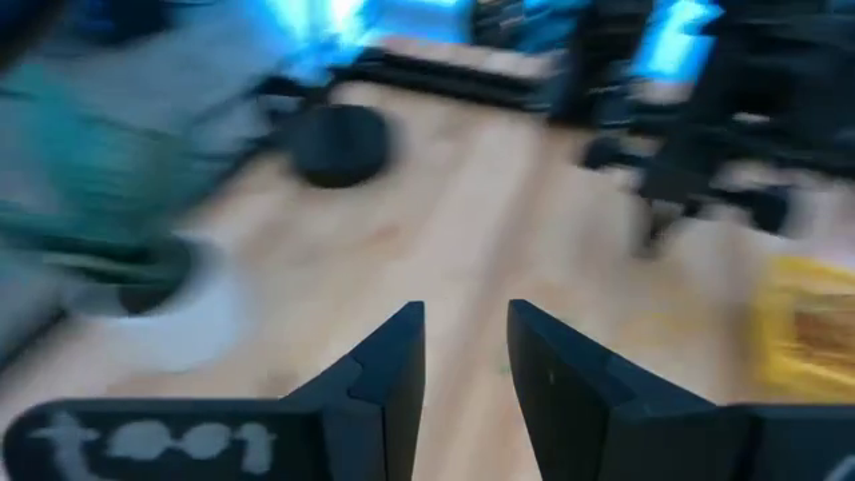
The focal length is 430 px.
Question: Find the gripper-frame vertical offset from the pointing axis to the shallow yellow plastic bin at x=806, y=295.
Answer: down: 0.11 metres

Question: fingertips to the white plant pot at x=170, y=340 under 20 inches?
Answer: yes

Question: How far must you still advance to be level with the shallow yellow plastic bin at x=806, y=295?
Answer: about 0.24 metres

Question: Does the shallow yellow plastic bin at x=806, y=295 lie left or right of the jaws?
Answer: right

